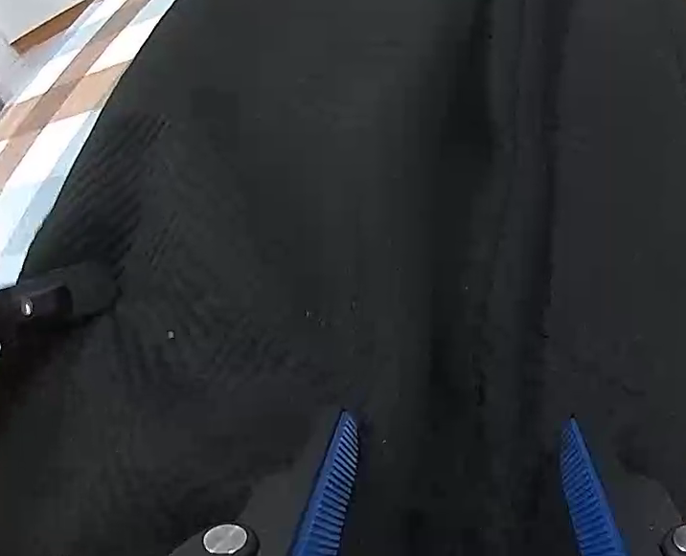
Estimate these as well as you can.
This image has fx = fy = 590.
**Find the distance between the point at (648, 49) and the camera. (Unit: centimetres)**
18.7 centimetres

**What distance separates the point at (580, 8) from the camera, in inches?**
8.5 inches

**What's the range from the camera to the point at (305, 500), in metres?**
0.089 metres

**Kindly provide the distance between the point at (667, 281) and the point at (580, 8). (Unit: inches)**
5.5 inches

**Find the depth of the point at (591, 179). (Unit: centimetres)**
16.8 centimetres

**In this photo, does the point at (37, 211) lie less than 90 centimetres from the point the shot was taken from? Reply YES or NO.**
YES

